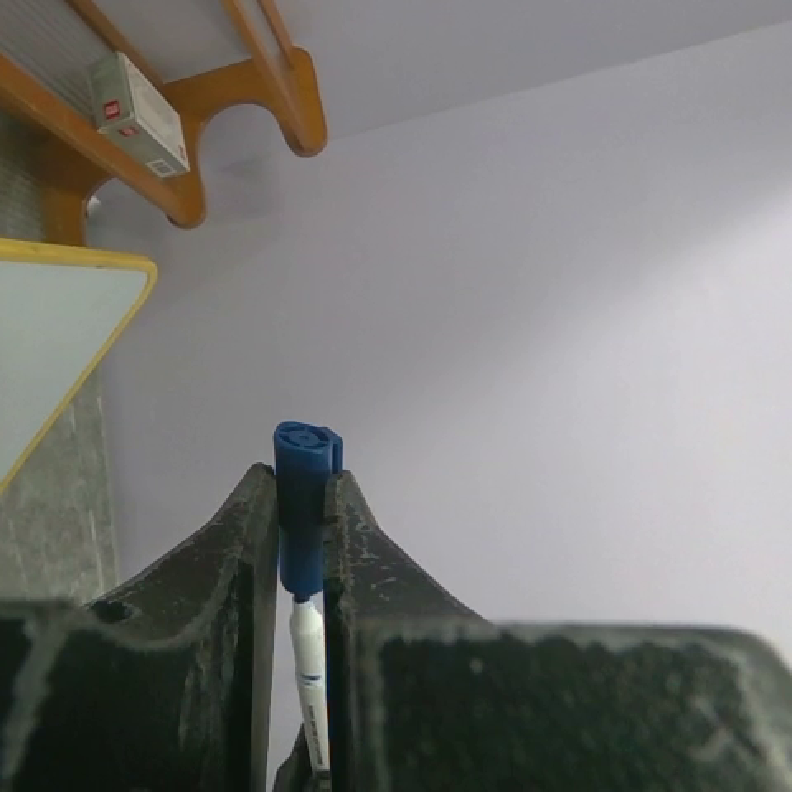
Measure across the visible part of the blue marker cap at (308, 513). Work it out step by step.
Physical size ≈ 3.3 cm
Edge pixels: (308, 424), (308, 598)
Size in the image = 598 - 424 = 174 px
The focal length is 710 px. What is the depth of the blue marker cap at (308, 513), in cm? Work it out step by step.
Distance = focal length · physical size / size in the image = 710 · 3.3 / 174 = 13.5 cm
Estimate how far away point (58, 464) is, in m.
0.676
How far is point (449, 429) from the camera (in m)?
0.760
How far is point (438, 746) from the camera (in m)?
0.032
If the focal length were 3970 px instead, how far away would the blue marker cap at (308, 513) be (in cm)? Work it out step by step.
Distance = focal length · physical size / size in the image = 3970 · 3.3 / 174 = 75.3 cm
